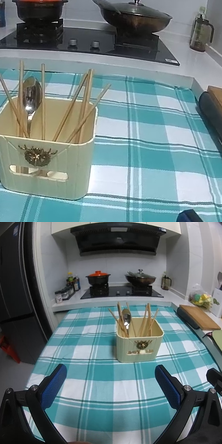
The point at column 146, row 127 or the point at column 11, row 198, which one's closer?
The point at column 11, row 198.

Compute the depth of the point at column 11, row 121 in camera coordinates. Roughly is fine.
0.40 m.

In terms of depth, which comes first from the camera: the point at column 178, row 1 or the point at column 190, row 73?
The point at column 190, row 73.

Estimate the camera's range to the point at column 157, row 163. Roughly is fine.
0.50 m.

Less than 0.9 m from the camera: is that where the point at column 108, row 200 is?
Yes.

